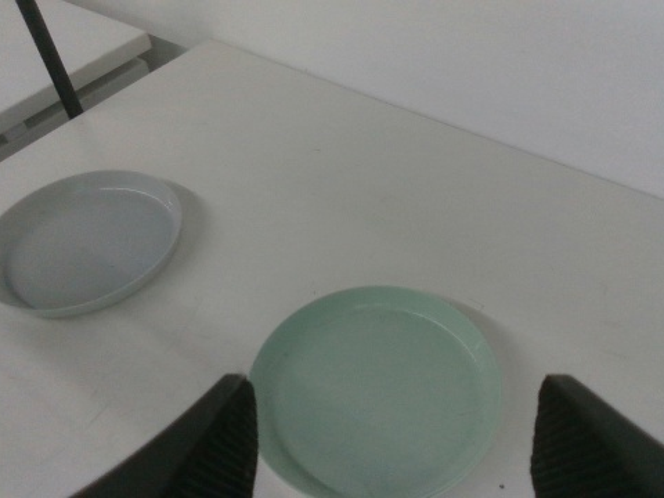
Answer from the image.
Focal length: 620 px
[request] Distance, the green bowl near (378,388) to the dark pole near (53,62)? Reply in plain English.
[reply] The green bowl near (378,388) and the dark pole near (53,62) sit about 0.565 metres from each other.
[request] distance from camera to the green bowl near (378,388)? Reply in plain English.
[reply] The depth at the green bowl near (378,388) is 0.468 metres.
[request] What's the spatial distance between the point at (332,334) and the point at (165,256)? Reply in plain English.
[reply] distance from the point at (332,334) to the point at (165,256) is roughly 0.179 metres
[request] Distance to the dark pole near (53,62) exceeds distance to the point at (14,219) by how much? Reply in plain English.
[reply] Measured from the camera, the dark pole near (53,62) sits behind the point at (14,219) by 0.114 metres.
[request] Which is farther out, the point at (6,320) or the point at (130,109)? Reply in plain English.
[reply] Between the point at (6,320) and the point at (130,109), the more distant from the lens is the point at (130,109).
